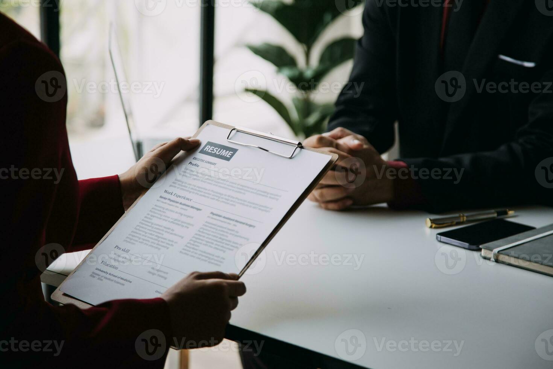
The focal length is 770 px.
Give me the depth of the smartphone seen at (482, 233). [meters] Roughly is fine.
That's 1.09 meters.
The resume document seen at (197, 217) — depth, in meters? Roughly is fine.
About 0.91 meters from the camera.
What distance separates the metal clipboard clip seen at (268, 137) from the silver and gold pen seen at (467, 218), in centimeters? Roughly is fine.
36 centimeters
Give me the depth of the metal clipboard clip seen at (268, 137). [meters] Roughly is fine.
It's about 0.99 meters away.
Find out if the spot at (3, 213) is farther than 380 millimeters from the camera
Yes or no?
Yes.
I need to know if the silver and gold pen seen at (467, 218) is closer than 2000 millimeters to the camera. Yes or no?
Yes.
